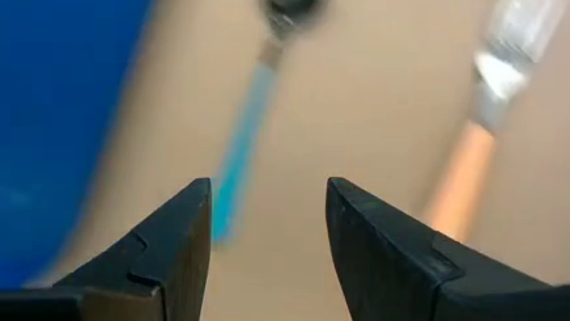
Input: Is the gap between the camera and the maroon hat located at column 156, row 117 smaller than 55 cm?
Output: I can't tell, because I don't see any maroon hat.
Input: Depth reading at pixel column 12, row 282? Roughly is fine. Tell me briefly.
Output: 28 cm or so.
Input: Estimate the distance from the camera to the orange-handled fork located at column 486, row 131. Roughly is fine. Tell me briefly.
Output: I'd estimate 28 cm.
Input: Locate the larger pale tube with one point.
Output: I'd need a view that shows the larger pale tube, and this one doesn't.
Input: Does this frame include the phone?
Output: No.
